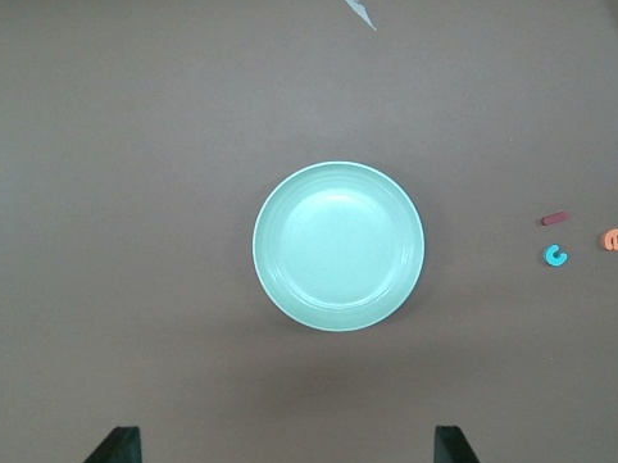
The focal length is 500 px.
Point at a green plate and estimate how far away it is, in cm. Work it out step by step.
Pixel: (337, 230)
Edge pixels: (253, 246), (423, 246)
Span in pixels = 423 - 253 = 170 px
Real span ~ 19.7 cm
Distance from the camera = focal length * real span / span in pixels = 500 * 19.7 / 170 = 57.9 cm
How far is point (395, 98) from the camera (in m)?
0.578
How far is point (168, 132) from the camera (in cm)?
59.1
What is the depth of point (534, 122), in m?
0.576
